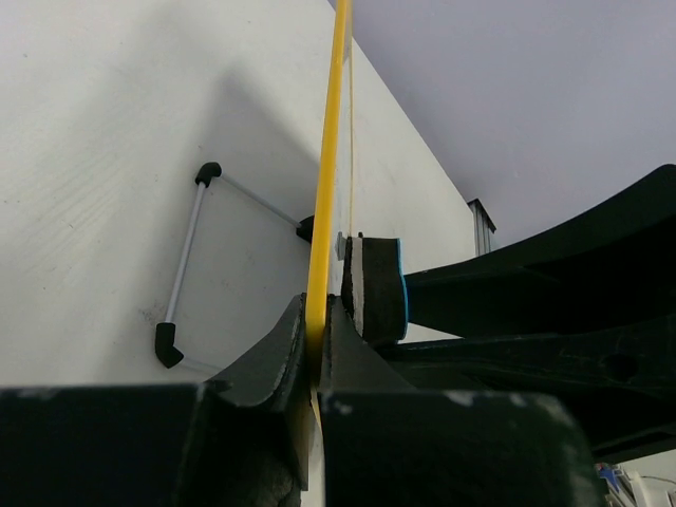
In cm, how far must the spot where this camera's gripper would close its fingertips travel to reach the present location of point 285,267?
20.7

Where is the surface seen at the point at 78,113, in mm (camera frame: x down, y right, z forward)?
(-89, -158, 253)

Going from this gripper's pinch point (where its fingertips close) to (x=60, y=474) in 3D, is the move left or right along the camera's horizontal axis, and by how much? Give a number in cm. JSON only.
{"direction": "left", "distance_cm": 1.6}

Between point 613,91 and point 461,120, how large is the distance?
0.844 ft

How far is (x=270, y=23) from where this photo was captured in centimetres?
48.6

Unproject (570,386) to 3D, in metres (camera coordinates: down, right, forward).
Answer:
(0.041, 0.075, 0.132)

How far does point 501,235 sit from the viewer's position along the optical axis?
3.159 ft

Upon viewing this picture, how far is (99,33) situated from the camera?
11.30 inches

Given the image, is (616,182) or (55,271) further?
(616,182)

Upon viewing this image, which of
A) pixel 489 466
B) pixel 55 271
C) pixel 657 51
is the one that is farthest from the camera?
pixel 657 51

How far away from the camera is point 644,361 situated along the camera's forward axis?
0.116 meters

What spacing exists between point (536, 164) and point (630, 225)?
77.7 cm

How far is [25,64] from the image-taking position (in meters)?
0.238

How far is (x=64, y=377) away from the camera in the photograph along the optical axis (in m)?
0.199

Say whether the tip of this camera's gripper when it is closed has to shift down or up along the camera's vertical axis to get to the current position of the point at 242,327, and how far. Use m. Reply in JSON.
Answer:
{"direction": "down", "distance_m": 0.032}

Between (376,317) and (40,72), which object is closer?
(376,317)

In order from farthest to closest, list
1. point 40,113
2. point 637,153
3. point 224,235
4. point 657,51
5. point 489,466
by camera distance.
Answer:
point 637,153, point 657,51, point 224,235, point 40,113, point 489,466

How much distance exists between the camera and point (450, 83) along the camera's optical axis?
30.13 inches

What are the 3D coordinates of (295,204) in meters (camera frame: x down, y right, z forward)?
(-0.051, -0.038, 0.395)

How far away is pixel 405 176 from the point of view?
646 millimetres

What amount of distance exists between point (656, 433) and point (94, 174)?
0.295 m

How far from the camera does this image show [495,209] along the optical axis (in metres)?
0.925

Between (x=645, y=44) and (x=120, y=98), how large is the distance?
2.575 ft

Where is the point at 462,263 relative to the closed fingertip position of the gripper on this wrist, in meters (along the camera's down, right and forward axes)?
(-0.015, 0.056, 0.017)

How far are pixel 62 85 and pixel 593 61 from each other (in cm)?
78.0

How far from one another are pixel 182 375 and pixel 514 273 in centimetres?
19.3

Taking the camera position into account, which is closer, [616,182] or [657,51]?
[657,51]
